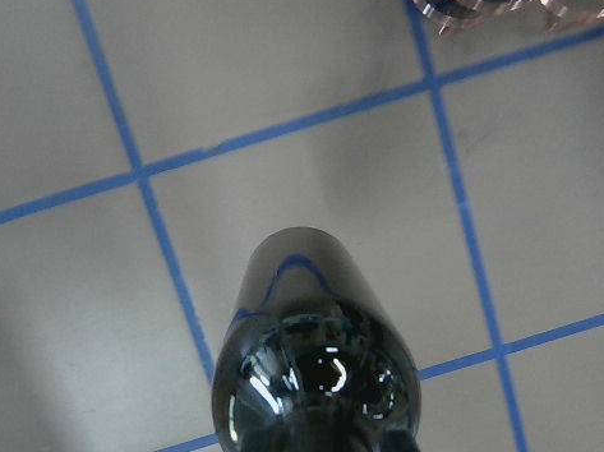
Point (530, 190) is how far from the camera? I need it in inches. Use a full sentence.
From the viewpoint of this photo, point (530, 190) is 19.7 inches away.
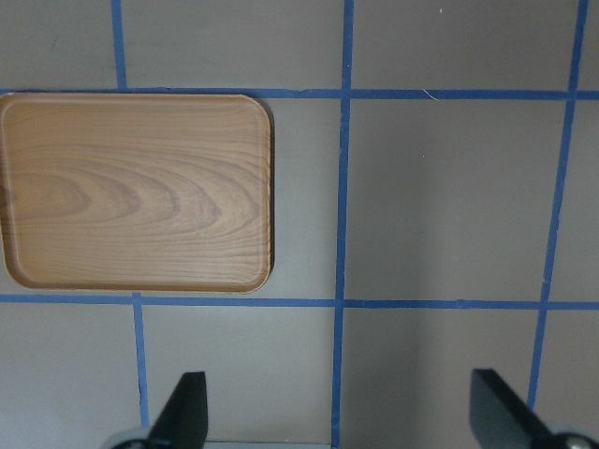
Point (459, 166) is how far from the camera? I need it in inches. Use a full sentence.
From the viewpoint of this photo, point (459, 166) is 19.0 inches away.
